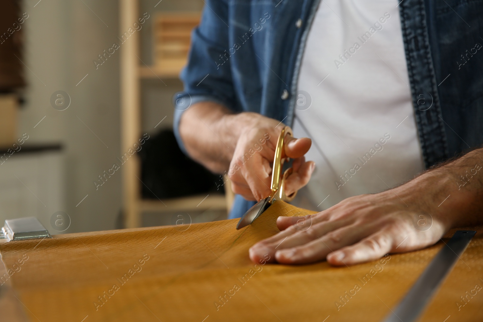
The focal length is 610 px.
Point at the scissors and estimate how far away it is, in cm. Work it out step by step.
Location: (275, 183)
Edges: (238, 229), (292, 133)
Size in pixels = sqrt((292 - 238)^2 + (229 - 133)^2) = 110 px
Physical size ≈ 16.4 cm
Depth = focal length * physical size / size in pixels = 610 * 16.4 / 110 = 90.9 cm
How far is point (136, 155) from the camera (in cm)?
209.5
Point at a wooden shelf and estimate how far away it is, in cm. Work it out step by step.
Location: (131, 106)
Edges: (139, 0), (156, 210)
Size in pixels = sqrt((156 - 139)^2 + (210 - 0)^2) = 211 px
Physical size ≈ 73.5 cm
Depth = focal length * physical size / size in pixels = 610 * 73.5 / 211 = 212.5 cm
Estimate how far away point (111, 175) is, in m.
2.239
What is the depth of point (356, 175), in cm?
111.9
